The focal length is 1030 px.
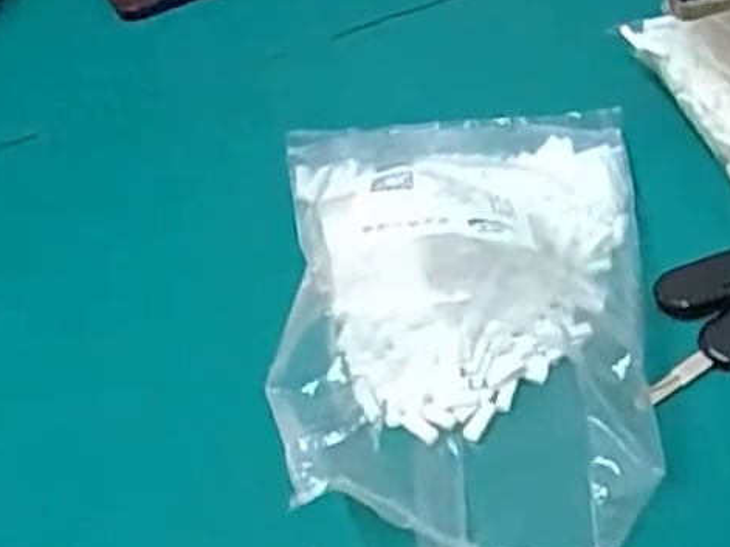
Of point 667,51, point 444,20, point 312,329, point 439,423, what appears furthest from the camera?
point 444,20

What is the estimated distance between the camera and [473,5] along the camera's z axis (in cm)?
72.5

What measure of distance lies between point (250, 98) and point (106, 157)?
0.109 metres

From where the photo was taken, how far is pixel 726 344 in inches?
18.31

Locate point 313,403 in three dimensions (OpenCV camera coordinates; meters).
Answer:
(-0.019, 0.050, 0.412)

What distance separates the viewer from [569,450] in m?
0.430

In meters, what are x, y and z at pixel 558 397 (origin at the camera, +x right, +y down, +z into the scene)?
(0.087, 0.055, 0.461)

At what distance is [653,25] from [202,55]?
33.9 centimetres

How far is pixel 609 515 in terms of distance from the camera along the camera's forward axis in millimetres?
404

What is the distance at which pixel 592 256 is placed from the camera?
503 mm

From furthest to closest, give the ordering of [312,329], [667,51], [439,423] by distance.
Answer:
[667,51] → [439,423] → [312,329]

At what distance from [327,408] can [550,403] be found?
4.26 inches

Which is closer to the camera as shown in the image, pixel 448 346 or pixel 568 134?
pixel 448 346

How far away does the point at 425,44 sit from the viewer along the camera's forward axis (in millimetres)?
755

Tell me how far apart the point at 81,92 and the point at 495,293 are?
395 millimetres

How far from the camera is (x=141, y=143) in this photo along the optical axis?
76.6 cm

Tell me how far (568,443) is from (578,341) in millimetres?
64

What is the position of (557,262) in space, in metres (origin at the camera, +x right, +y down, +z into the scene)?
(0.093, -0.005, 0.494)

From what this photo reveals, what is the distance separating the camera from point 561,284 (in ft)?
1.617

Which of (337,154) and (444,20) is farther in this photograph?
(444,20)

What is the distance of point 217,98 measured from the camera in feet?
2.518

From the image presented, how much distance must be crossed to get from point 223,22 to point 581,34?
0.862ft

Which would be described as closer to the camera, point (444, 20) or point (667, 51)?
point (667, 51)
